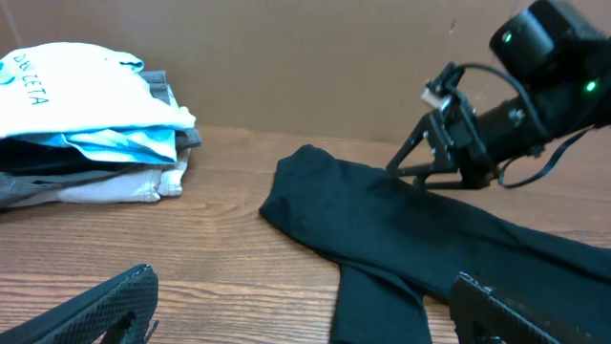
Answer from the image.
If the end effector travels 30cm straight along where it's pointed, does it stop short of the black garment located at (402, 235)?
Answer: no
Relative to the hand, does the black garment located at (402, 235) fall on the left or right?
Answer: right
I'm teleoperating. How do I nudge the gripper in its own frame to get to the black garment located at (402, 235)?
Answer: right by 11.7cm, down by 16.5cm, forward by 23.8cm
